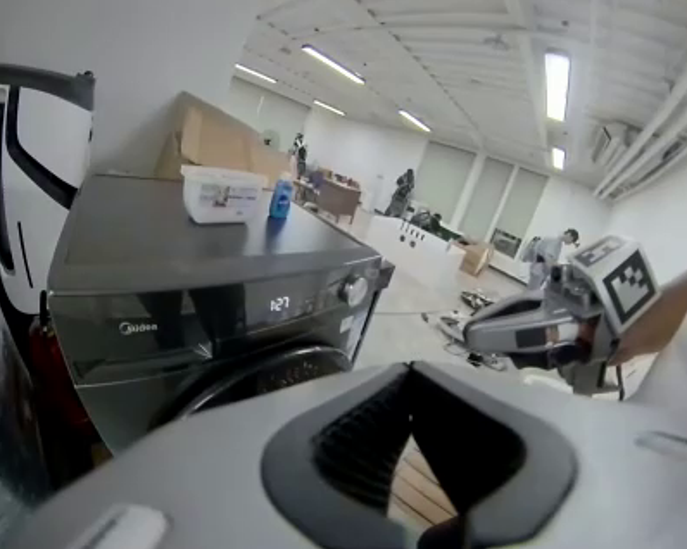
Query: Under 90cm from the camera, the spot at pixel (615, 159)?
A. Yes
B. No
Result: B. No
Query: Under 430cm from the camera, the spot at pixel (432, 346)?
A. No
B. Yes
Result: B. Yes
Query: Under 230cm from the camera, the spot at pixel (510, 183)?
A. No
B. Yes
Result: A. No
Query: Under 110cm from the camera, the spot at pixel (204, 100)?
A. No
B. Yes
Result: A. No
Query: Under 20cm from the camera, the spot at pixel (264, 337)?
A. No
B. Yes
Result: A. No
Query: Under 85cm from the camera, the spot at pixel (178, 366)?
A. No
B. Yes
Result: B. Yes
